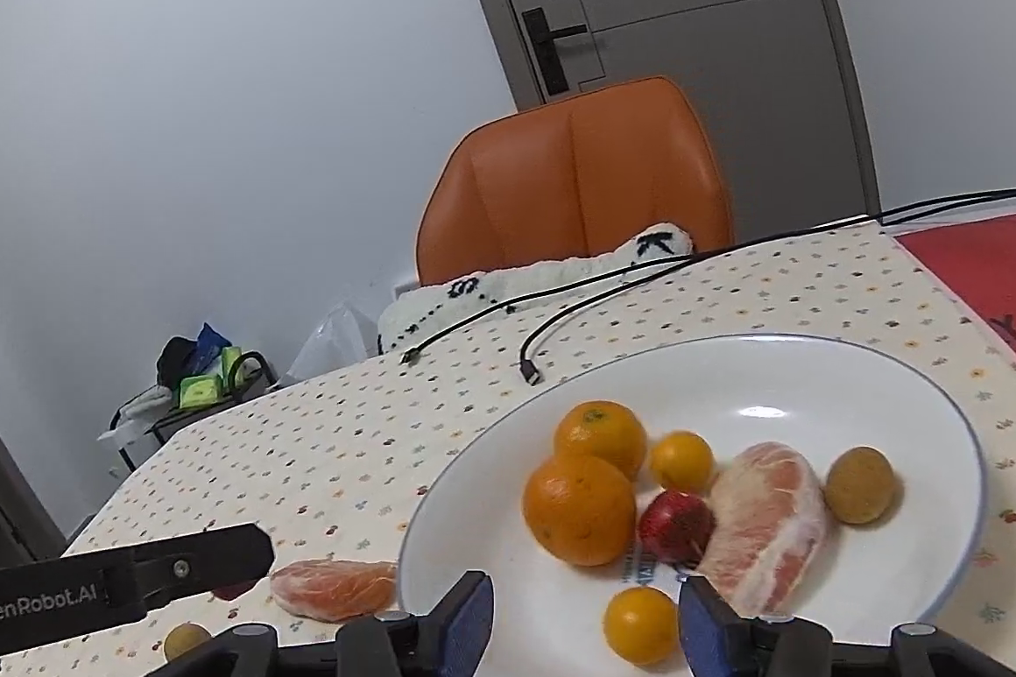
Prompt: In a horizontally flipped copy of this photo, which side of the red fruit at (675, 525) would the peeled segment be on: left or right?
Response: Right

Prompt: To keep a tool well away from the red fruit at (675, 525), on which side of the peeled segment should it wait, left or right in the image?
Response: Left

Prompt: If the robot collected items in top-down order as shown in the photo, which of the small orange fruit at (640, 624) or the large orange at (579, 508) would be collected earlier?
Response: The large orange

